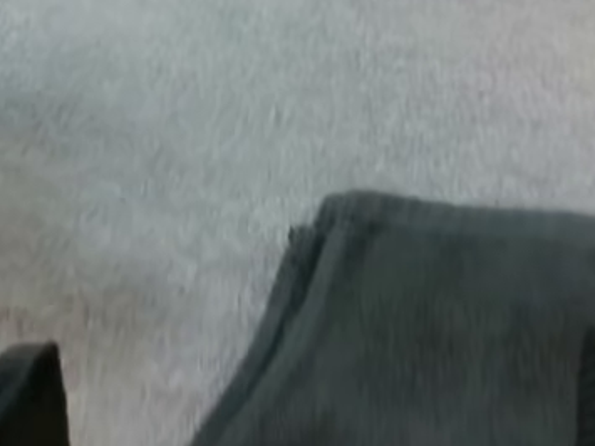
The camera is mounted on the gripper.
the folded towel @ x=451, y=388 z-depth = 15.4 in
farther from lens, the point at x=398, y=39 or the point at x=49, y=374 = the point at x=398, y=39
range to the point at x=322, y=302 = 16.7 in
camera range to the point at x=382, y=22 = 19.2 in
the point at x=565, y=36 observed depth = 17.9 in
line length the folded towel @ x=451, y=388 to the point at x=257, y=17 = 8.7 in
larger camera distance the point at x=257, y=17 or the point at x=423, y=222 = the point at x=257, y=17
